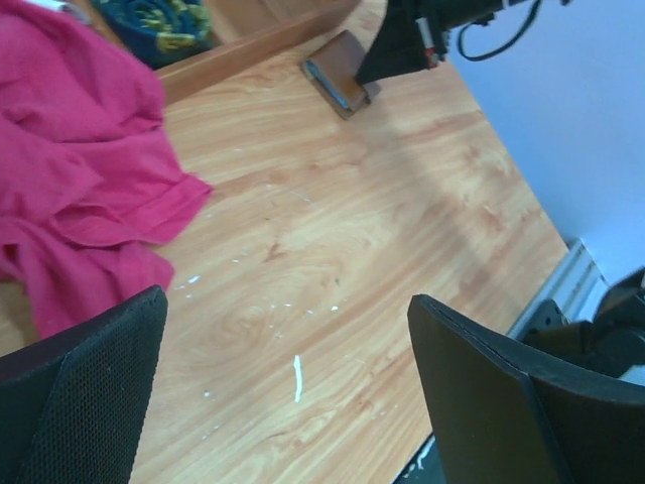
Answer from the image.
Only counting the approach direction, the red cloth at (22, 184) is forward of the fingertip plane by 8.5 cm.
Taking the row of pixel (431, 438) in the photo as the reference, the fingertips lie above it.
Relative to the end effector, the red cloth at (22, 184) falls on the left.
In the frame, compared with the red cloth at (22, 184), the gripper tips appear lower.
